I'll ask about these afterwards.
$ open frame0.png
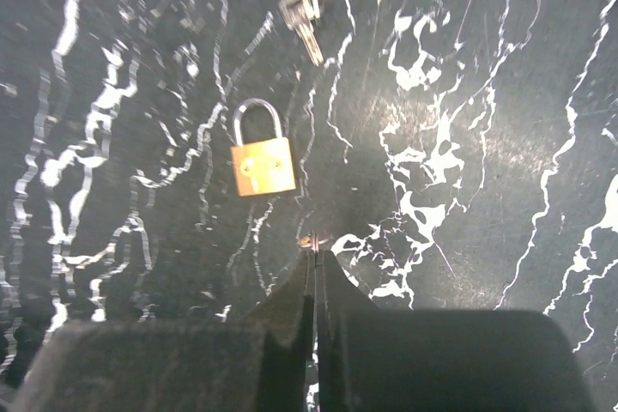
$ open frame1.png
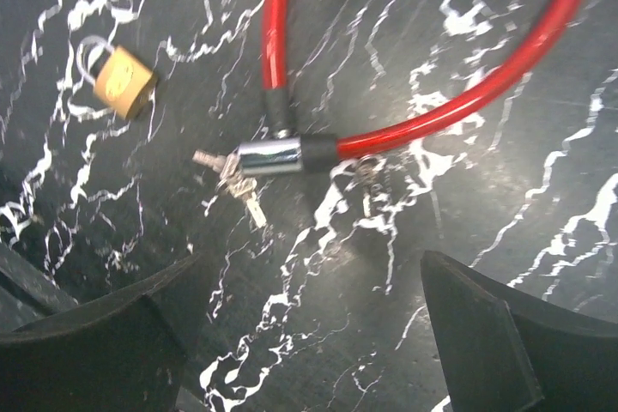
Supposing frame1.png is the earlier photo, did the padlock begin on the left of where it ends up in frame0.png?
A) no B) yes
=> B)
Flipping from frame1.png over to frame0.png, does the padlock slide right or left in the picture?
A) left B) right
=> B)
